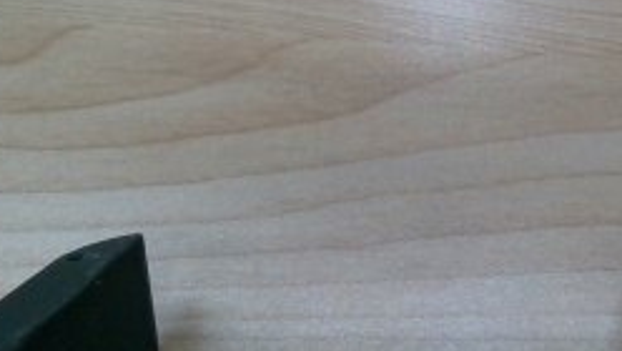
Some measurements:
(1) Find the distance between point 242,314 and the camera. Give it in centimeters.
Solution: 10.7 cm
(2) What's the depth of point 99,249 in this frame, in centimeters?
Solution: 8.1 cm
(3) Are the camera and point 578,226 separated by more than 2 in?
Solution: Yep
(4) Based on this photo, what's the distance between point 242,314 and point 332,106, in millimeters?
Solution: 50 mm
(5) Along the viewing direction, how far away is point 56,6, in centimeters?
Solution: 14.7 cm
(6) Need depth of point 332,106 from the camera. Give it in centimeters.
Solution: 12.5 cm
